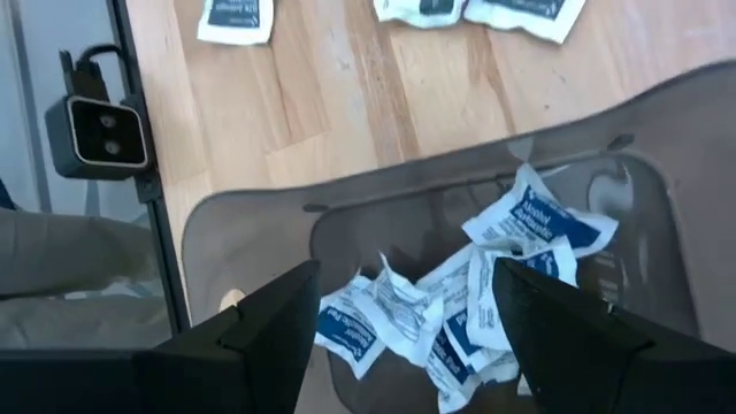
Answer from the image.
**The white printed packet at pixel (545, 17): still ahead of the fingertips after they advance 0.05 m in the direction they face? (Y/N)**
Y

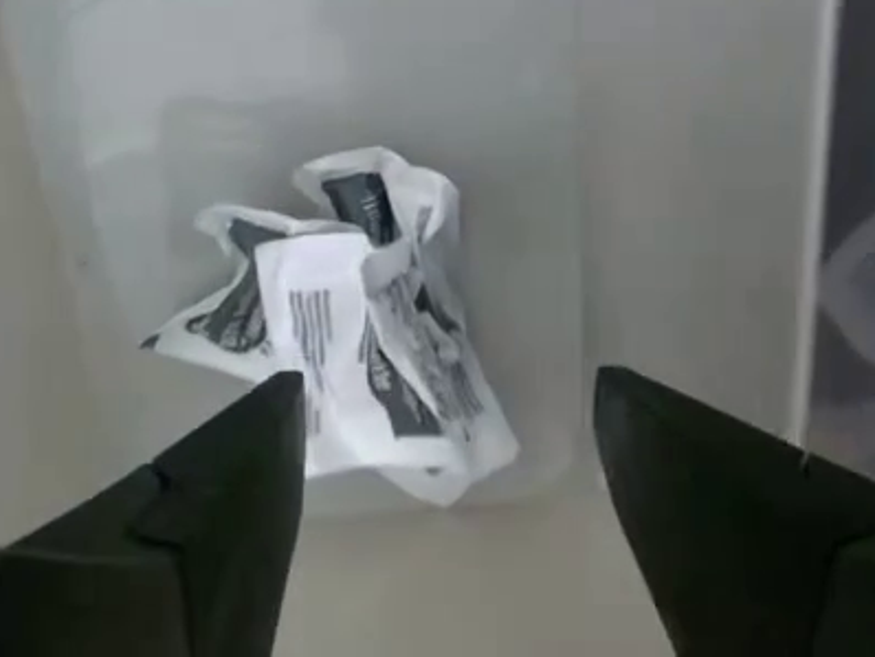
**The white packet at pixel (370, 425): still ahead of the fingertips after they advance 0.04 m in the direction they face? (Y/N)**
N

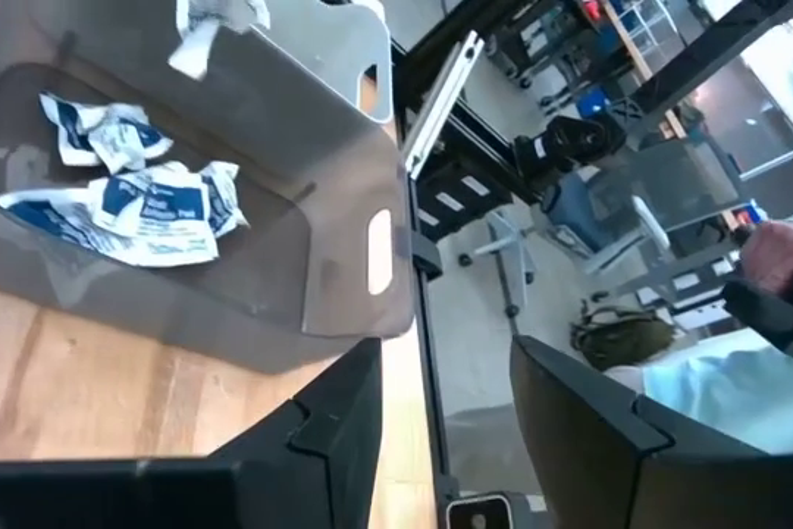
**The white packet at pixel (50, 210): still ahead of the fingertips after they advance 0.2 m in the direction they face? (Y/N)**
N

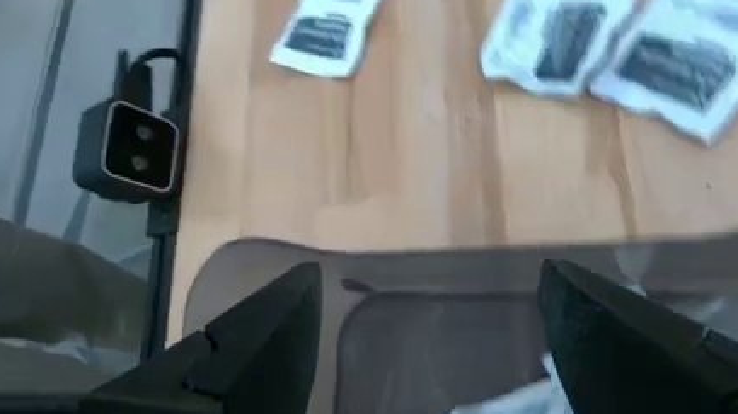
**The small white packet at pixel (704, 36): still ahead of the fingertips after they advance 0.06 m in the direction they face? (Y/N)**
Y

